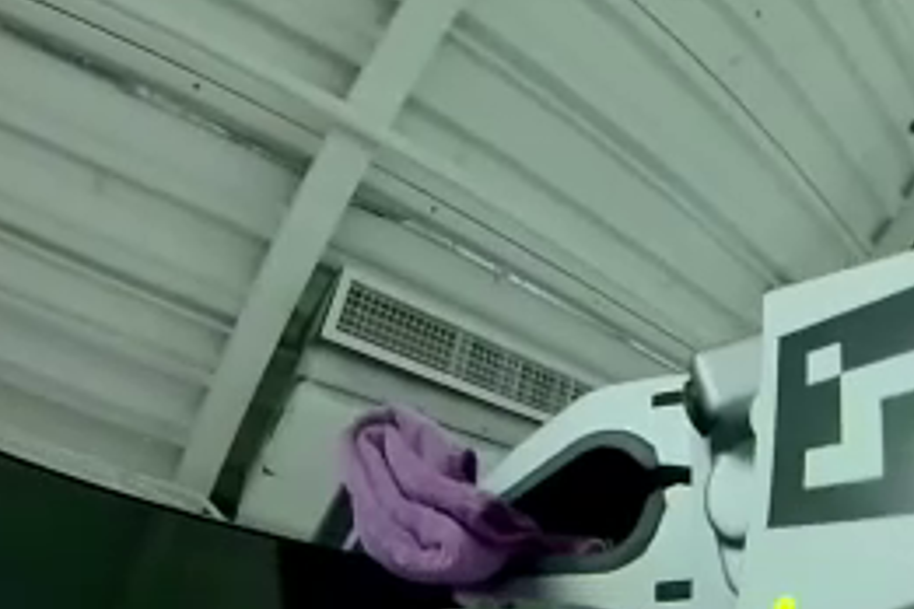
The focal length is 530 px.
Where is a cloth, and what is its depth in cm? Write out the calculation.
Position in the image: (414, 491)
Edge pixels: (403, 580), (479, 479)
Span in pixels = sqrt((479 - 403)^2 + (580 - 479)^2) = 126 px
Physical span ≈ 3.9 cm
Depth = focal length * physical span / span in pixels = 530 * 3.9 / 126 = 16.4 cm
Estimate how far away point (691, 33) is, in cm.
125.8
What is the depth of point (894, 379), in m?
0.090
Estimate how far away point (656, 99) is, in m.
1.330
